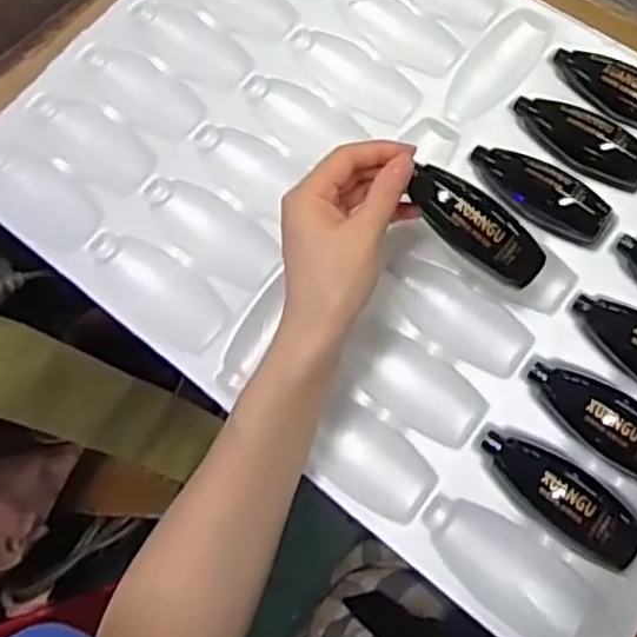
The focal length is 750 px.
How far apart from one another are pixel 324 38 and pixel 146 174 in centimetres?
16.4

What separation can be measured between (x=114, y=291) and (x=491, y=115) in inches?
11.20

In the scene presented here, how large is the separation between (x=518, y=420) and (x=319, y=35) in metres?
0.319

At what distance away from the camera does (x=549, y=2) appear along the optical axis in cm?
52.4

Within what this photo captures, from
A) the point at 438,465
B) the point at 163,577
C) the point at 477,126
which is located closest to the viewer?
the point at 163,577

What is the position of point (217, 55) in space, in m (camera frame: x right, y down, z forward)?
(-0.074, -0.198, 0.561)

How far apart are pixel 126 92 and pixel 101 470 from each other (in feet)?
2.777

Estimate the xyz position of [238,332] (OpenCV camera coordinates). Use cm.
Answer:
(-4.8, 0.6, 51.1)

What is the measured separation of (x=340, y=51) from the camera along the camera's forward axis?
1.793ft

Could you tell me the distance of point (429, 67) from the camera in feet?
1.731

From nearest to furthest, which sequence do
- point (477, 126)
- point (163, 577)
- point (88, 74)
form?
point (163, 577) < point (477, 126) < point (88, 74)

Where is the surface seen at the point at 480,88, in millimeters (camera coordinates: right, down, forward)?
(118, -167, 515)

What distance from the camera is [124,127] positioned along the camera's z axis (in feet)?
1.859

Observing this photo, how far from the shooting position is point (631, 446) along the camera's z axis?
412 mm

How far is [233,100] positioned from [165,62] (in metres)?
0.067

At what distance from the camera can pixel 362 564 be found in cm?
67.9

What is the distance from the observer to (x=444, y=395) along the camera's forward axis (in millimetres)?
469

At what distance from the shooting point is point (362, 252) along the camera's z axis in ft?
1.297

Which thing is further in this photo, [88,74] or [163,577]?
[88,74]

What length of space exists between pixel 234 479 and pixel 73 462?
856 millimetres

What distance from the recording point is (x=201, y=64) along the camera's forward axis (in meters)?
0.563

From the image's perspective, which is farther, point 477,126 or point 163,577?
point 477,126
